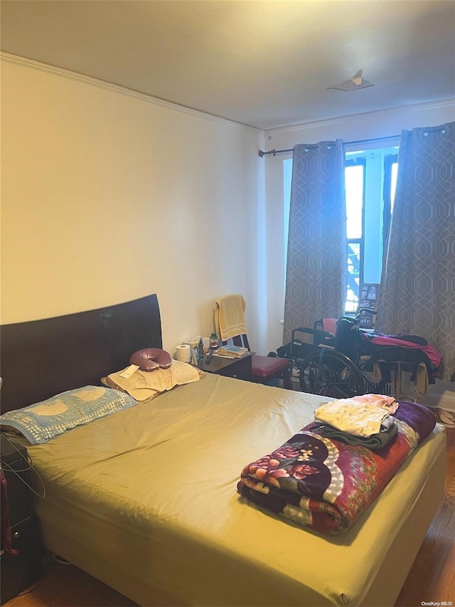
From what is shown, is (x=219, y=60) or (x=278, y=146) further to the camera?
(x=278, y=146)

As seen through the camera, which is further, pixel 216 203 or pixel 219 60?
pixel 216 203

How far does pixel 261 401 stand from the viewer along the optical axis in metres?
2.74

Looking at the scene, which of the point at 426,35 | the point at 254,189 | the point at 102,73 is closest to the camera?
the point at 426,35

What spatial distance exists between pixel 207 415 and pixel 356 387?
58.6 inches

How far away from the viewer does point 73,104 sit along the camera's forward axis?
2.76 m

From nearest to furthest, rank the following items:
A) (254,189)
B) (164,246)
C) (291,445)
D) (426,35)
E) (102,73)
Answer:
(291,445) < (426,35) < (102,73) < (164,246) < (254,189)

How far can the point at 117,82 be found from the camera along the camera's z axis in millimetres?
2934

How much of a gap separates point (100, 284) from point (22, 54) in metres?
1.37

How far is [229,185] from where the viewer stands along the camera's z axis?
162 inches

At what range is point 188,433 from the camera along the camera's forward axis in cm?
236

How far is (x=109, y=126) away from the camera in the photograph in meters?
3.01

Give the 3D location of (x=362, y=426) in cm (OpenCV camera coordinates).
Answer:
(57, 52, 192)

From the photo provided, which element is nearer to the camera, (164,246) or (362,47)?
(362,47)

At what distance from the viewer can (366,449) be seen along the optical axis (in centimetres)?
185

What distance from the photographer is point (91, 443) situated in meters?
2.27

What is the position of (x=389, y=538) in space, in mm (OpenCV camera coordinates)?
(573, 828, 1594)

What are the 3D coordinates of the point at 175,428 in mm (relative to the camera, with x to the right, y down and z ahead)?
(-280, 671, 2420)

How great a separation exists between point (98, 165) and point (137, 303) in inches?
38.0

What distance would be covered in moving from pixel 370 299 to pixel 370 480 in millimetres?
2750

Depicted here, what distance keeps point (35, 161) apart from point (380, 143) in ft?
9.31

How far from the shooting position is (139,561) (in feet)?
5.84

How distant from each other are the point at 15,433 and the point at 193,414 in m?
0.93
